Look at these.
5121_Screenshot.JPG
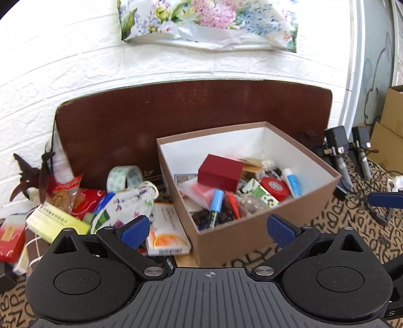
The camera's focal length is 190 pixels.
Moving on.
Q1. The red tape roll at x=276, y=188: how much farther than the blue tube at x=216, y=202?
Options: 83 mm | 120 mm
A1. 83 mm

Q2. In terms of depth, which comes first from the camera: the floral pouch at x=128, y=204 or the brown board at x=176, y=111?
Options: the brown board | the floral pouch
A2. the floral pouch

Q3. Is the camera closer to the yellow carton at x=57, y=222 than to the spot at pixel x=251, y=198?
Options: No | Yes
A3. Yes

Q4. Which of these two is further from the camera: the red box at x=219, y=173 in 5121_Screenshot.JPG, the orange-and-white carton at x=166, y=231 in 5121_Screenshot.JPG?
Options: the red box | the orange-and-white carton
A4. the red box

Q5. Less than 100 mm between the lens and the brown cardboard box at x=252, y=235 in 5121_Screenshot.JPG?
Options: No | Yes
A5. No

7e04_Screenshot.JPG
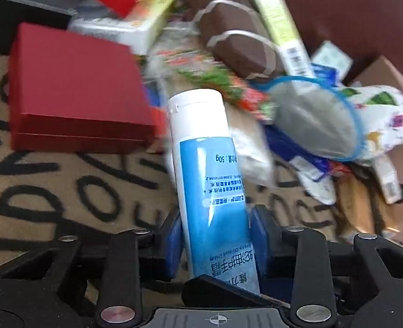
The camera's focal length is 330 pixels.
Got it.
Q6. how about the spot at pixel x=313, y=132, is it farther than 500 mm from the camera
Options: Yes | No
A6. No

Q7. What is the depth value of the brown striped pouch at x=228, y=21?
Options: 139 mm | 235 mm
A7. 235 mm

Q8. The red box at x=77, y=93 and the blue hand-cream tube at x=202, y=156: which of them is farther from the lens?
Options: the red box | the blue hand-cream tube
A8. the red box

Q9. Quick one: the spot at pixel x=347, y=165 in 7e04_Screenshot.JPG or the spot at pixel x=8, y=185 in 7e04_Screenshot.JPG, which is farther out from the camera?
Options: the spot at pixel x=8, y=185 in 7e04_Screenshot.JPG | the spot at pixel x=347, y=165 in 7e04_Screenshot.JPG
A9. the spot at pixel x=347, y=165 in 7e04_Screenshot.JPG

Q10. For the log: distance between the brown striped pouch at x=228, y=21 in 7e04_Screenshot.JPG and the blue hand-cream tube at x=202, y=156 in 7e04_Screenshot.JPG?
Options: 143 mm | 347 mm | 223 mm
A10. 143 mm

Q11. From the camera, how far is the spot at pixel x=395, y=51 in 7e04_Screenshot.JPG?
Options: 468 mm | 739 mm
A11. 468 mm

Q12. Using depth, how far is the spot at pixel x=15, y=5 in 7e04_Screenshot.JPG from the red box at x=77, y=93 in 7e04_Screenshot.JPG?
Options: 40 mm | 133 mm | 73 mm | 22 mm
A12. 73 mm

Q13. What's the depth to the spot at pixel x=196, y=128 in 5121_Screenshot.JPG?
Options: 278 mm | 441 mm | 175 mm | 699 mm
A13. 441 mm

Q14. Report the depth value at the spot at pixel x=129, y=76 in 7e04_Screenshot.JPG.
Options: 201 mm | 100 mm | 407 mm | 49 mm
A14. 201 mm

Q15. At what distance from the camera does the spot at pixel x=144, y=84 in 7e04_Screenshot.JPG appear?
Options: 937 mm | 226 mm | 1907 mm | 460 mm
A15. 226 mm

